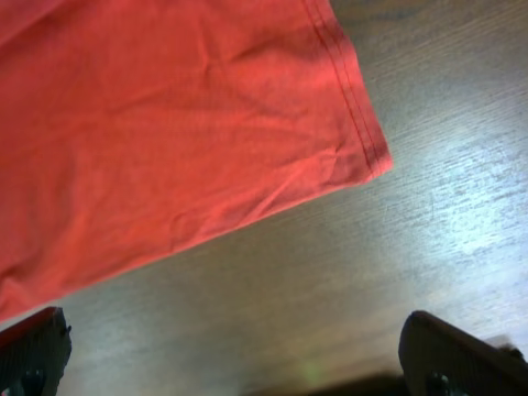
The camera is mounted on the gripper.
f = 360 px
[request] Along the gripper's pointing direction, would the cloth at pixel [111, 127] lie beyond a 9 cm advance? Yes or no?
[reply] Yes.
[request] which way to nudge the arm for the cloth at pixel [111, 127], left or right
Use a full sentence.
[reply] In the photo, the cloth at pixel [111, 127] is found to the left of the gripper.
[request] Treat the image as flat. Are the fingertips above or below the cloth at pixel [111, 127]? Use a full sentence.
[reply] The fingertips appear below the cloth at pixel [111, 127] in the image.
